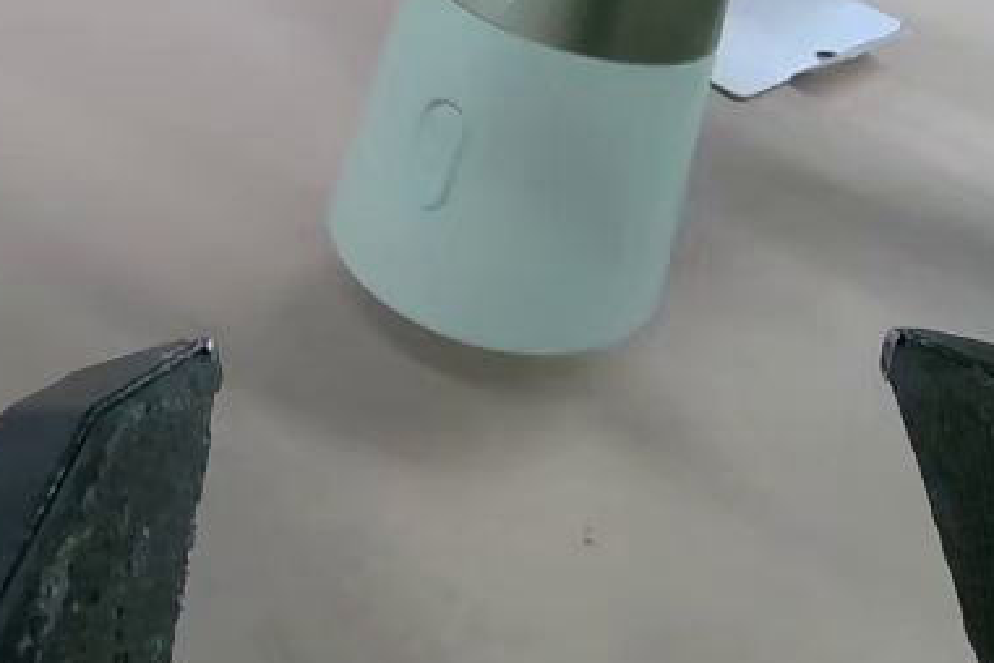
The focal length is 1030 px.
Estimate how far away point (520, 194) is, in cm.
21.8
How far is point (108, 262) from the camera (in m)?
0.257
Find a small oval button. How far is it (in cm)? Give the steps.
Location: (436, 150)
Opposite edges: (425, 206), (446, 101)
Apparent size = sqrt((446 - 425)^2 + (206 - 101)^2) = 107 px
True size ≈ 2.3 cm
Distance from the camera = focal length * true size / apparent size = 1030 * 2.3 / 107 = 22.1 cm
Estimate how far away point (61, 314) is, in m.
0.240
